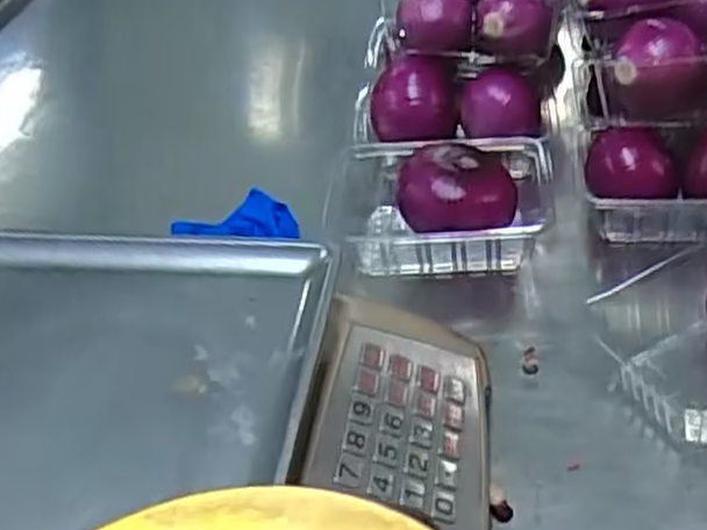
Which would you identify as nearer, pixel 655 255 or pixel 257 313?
pixel 257 313

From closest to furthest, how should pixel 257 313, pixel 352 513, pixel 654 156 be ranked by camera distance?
pixel 352 513
pixel 257 313
pixel 654 156

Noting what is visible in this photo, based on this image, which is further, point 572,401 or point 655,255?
point 655,255

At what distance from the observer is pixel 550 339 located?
61.9 cm

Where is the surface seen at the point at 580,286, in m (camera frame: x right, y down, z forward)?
(0.176, 0.017, 0.668)

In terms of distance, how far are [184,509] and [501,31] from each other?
64.3cm

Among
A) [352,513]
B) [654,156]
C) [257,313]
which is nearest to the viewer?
[352,513]

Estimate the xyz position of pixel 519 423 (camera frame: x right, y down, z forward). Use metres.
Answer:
(0.109, 0.105, 0.575)

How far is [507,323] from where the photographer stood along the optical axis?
2.253 feet

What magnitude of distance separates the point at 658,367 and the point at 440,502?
0.195 meters

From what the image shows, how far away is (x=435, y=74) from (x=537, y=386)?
0.301 m

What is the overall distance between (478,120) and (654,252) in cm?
20.5

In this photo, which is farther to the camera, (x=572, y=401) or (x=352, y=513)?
(x=572, y=401)

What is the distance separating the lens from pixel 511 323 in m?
0.685

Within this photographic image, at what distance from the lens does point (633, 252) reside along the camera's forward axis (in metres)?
0.688

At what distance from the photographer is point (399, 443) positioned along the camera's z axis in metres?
0.512

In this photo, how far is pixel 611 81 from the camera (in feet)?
2.267

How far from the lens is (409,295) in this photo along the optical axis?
0.693 metres

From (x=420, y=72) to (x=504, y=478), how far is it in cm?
36.4

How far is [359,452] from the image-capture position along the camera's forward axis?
19.63 inches

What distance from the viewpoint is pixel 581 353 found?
59.6 cm

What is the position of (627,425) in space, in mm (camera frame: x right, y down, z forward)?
(179, 106, 563)

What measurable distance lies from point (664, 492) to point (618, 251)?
22.5cm
